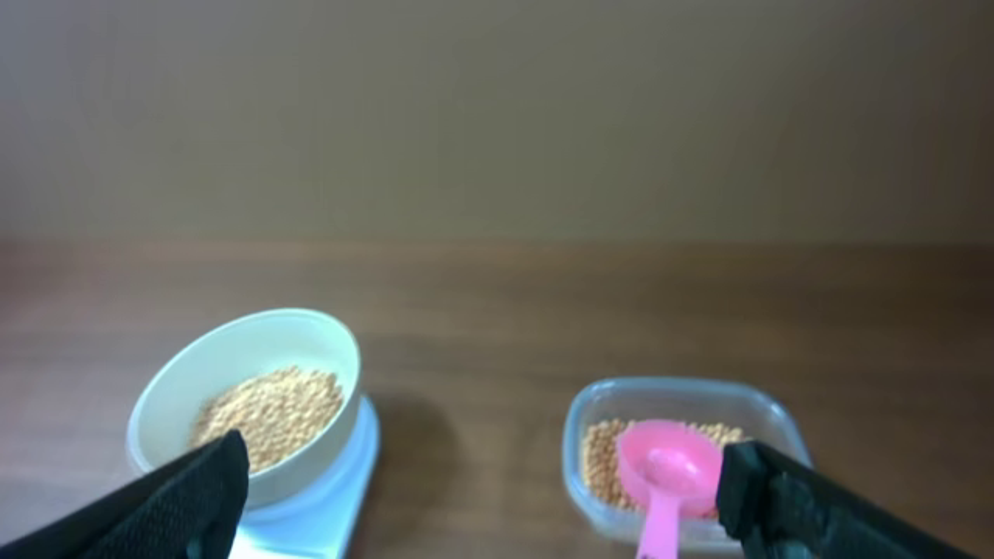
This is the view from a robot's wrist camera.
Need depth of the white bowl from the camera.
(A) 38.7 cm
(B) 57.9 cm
A
